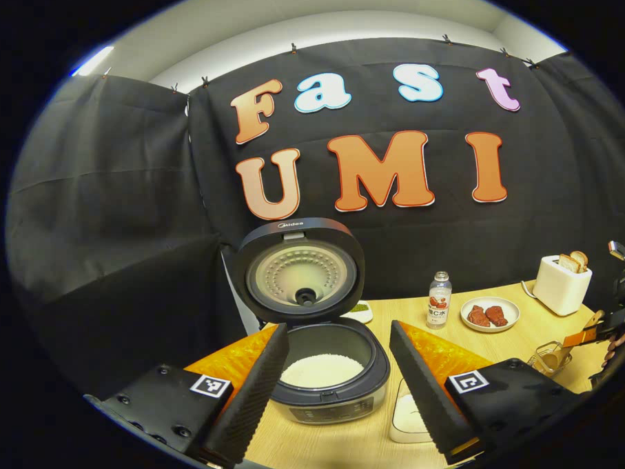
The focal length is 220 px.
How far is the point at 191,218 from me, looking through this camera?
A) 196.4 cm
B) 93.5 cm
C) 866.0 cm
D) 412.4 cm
B
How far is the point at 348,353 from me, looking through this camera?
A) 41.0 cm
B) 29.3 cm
A
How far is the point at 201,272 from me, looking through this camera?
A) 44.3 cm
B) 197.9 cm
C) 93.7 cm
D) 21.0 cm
C
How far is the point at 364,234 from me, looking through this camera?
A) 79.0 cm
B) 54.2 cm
A
